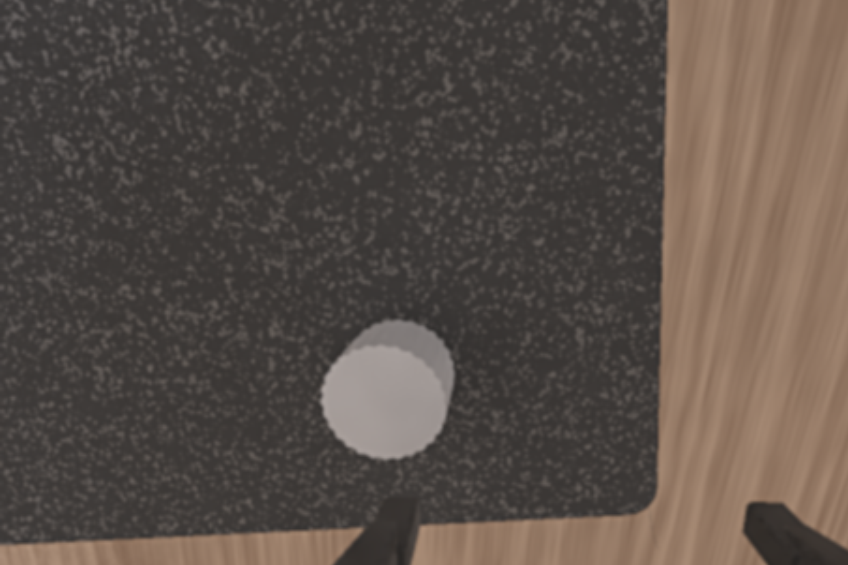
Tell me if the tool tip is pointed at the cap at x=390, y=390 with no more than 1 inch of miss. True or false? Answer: False
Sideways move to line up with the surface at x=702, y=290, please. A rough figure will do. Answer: Right by 3 centimeters
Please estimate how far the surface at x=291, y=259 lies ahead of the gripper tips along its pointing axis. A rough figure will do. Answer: 3 centimeters
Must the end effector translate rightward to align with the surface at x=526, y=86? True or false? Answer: False
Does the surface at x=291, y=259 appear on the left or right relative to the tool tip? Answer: Left
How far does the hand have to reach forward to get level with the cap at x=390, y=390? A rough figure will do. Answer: 1 centimeter
